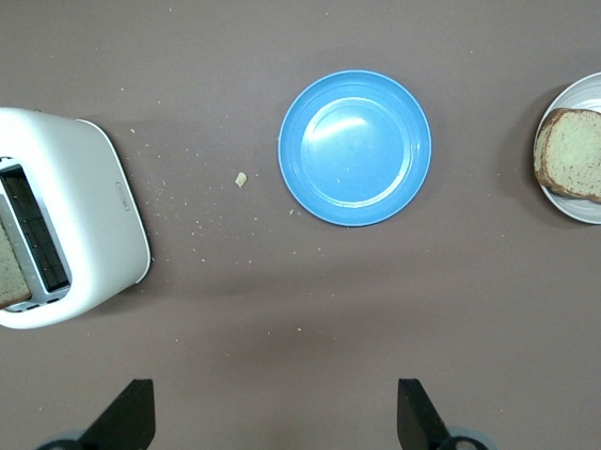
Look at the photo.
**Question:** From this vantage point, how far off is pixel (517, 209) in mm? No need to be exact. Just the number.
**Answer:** 566

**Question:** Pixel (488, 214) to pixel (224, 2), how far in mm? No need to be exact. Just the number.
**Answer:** 449

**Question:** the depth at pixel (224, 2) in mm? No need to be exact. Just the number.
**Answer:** 533

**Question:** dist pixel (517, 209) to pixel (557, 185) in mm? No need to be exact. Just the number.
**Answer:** 61

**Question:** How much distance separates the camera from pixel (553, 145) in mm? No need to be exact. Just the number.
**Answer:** 514

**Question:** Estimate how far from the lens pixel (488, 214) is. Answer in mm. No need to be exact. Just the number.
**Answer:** 567

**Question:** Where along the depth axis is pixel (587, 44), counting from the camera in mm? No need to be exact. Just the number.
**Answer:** 539

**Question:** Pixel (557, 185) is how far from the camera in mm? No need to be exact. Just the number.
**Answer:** 521

